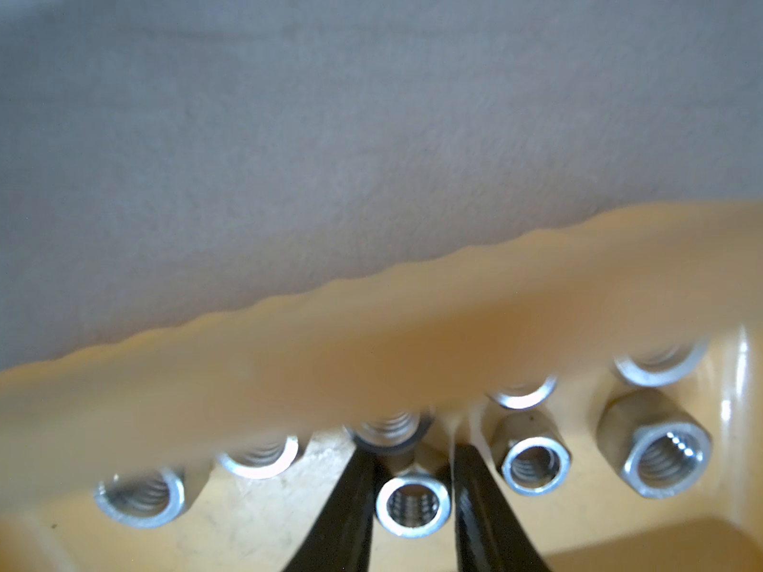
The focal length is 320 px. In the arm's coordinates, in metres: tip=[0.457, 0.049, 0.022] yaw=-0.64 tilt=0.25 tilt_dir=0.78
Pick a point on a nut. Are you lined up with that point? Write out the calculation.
Nut: pixel (412, 481)
Spot straight below the gripper: (418, 467)
Gap right in the picture ~ -0.002 m
Gap up in the picture ~ 0.004 m
Picture right, in the arm's axes = (cos(yaw), sin(yaw)) = (cos(-0.64), sin(-0.64)) = (0.802, -0.597)
Picture up, in the arm's axes = (-sin(yaw), cos(yaw)) = (0.597, 0.802)
Move = gap right * picture right + gap up * picture up = -0.002 * (0.802, -0.597) + 0.004 * (0.597, 0.802) = (0.001, 0.004) m
New position = tip + move = (0.457, 0.049) + (0.001, 0.004) = (0.458, 0.053) m
Length of the move = sqrt(0.001**2 + 0.004**2) = 0.004 m
Lined up (within 0.02 m)? 0.004 < 0.02, so yes
